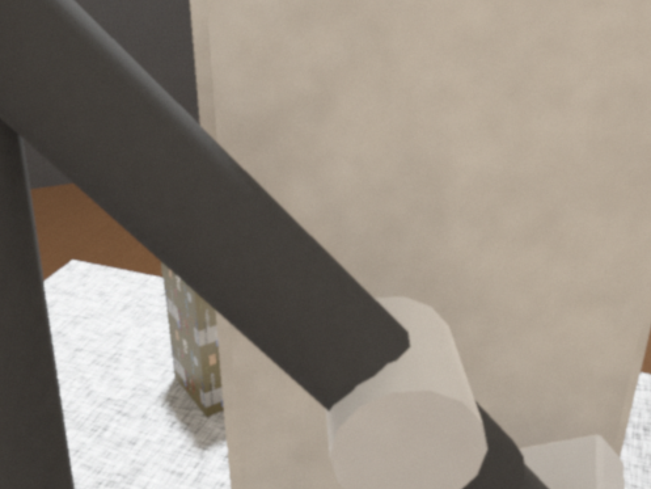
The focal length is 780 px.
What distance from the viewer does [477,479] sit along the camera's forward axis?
342 millimetres

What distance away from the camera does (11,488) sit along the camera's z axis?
348 mm

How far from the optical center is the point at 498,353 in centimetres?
47.8

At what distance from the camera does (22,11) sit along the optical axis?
25.6 cm

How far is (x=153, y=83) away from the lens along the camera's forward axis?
0.937 ft

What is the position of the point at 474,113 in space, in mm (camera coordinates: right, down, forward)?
(77, -68, 404)

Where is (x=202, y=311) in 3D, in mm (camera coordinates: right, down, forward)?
(-122, 67, 777)

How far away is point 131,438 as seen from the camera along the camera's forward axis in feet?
2.65

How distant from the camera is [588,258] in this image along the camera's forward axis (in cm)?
45.2

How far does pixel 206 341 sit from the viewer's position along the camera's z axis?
0.79 metres

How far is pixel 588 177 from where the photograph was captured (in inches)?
16.82
